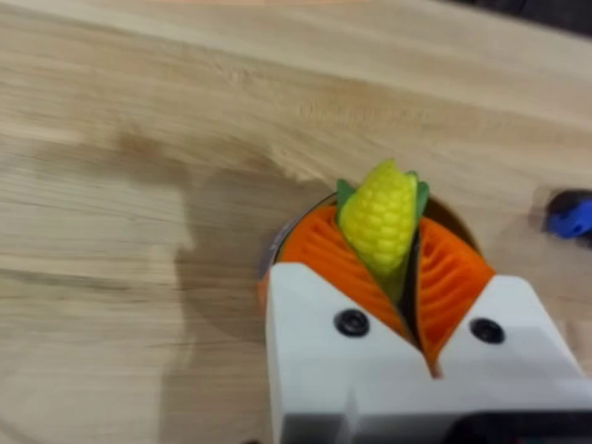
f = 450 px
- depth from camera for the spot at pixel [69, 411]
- approximately 29.6 centimeters
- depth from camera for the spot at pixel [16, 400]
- approximately 28.5 centimeters
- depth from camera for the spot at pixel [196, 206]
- approximately 32.7 centimeters
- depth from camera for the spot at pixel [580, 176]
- approximately 45.2 centimeters
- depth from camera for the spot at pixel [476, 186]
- approximately 41.3 centimeters
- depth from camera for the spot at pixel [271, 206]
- approximately 34.5 centimeters
